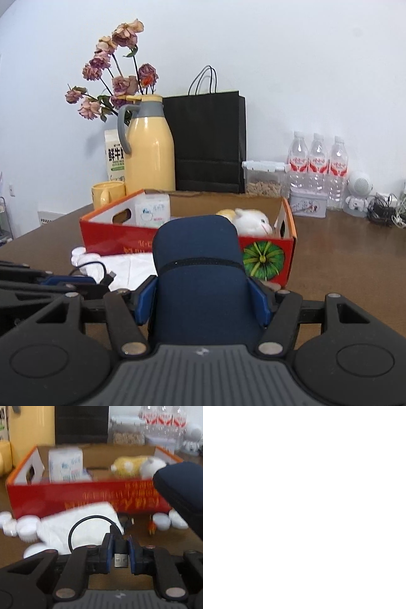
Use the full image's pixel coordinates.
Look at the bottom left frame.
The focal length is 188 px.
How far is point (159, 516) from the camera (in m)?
0.311
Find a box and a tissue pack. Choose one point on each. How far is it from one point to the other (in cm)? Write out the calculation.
Box: pixel (77, 498), depth: about 27.6 cm
Tissue pack: pixel (65, 465), depth: about 33.5 cm
Gap across the image: about 7.0 cm
Depth gap = 33.5 - 27.6 = 5.9 cm
Total distance = sqrt(gap across the image^2 + depth gap^2) = sqrt(7.0^2 + 5.9^2) = 9.2 cm
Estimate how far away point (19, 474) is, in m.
0.293
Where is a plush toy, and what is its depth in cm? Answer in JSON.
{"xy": [137, 466], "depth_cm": 40.4}
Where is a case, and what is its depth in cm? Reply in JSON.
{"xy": [193, 487], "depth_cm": 17.6}
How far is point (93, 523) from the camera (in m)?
0.251
